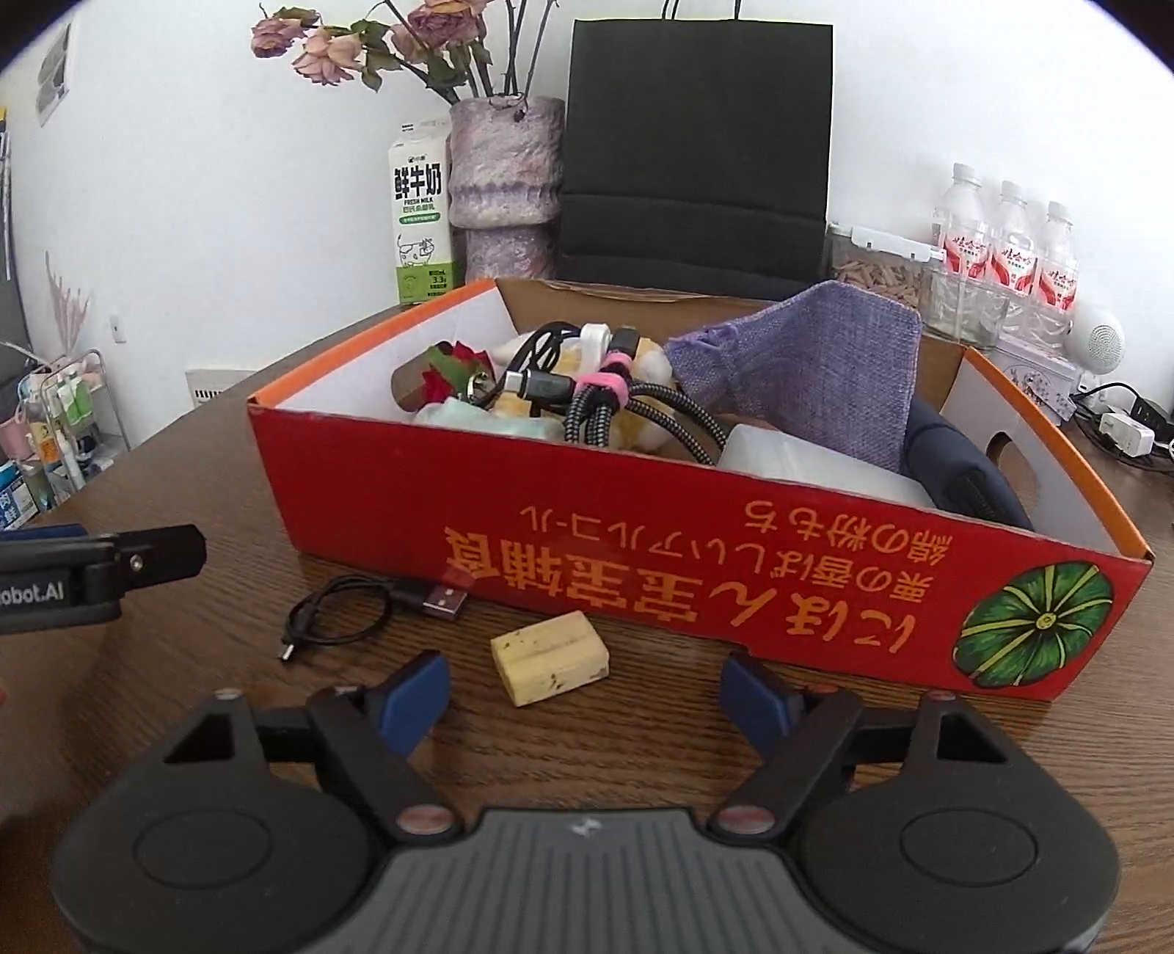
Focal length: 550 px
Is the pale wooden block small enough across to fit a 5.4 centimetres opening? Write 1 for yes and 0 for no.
1
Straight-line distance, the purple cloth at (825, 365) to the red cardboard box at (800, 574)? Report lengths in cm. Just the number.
14.5
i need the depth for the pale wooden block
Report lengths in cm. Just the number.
16.3
